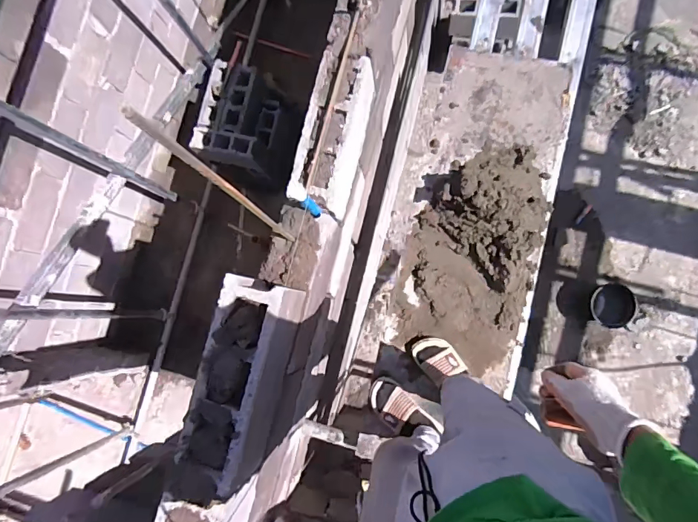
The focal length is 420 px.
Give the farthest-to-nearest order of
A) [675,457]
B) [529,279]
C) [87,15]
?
[87,15], [529,279], [675,457]

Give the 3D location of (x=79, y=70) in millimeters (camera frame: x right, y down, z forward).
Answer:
(-1292, -914, 2010)

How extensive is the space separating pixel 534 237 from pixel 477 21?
721mm

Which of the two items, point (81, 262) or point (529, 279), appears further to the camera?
point (81, 262)

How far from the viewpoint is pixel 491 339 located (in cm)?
124.9

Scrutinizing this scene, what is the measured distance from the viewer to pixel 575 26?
4.224 ft

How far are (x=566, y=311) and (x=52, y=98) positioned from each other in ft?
9.577

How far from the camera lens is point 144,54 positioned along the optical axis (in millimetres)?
2358

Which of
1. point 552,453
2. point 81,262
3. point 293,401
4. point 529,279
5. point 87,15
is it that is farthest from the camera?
point 81,262

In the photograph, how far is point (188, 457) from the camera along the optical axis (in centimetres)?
77.2

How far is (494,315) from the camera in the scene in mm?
1241

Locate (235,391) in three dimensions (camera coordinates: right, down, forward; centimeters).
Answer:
(-21.7, 25.0, 80.3)

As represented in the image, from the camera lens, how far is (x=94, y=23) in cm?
201.1

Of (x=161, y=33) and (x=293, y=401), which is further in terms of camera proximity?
(x=161, y=33)

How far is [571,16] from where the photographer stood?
4.223ft

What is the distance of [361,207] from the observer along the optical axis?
4.679ft

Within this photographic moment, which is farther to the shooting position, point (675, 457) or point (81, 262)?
point (81, 262)

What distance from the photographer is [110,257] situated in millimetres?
2551

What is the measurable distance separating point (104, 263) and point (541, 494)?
268.8 centimetres

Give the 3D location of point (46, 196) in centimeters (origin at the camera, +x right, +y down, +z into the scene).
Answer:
(-145.4, -31.2, 201.1)

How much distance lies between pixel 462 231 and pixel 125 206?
213.3cm

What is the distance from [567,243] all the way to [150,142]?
8.307 feet

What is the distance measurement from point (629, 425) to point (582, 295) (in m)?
2.261
